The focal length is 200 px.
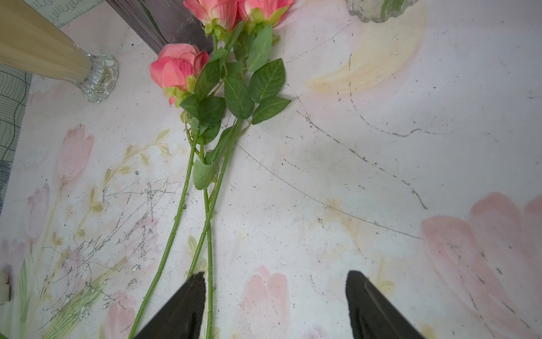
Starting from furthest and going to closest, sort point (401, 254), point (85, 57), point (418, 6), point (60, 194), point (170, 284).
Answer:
1. point (60, 194)
2. point (85, 57)
3. point (170, 284)
4. point (418, 6)
5. point (401, 254)

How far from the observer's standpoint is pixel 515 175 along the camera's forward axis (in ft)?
0.51

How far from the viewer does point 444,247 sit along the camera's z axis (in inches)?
6.54

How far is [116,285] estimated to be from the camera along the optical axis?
0.30 meters

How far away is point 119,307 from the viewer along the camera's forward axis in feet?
0.94

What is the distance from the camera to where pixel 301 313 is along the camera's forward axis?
199mm

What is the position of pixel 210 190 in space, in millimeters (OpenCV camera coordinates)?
(-77, 25, 263)

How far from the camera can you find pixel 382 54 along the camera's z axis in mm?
211

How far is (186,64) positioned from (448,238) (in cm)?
31.9

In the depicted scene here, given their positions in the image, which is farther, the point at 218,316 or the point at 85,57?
the point at 85,57

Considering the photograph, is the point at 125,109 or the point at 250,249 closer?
the point at 250,249

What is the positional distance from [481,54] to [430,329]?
222 millimetres

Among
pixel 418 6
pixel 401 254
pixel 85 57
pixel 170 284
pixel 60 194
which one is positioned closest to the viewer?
pixel 401 254

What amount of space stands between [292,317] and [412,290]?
11.0 cm

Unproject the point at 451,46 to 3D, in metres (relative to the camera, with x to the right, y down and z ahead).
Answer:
(0.170, -0.108, 0.188)

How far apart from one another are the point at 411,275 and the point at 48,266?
55.4 cm

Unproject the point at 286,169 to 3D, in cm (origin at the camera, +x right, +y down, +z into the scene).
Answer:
(1.8, 0.0, 23.0)

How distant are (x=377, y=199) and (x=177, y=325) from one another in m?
0.18

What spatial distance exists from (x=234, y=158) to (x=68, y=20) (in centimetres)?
67.5

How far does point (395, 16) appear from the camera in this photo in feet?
0.69

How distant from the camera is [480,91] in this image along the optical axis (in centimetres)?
17.4

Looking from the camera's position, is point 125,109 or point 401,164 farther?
point 125,109

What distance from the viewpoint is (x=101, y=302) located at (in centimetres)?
30.2
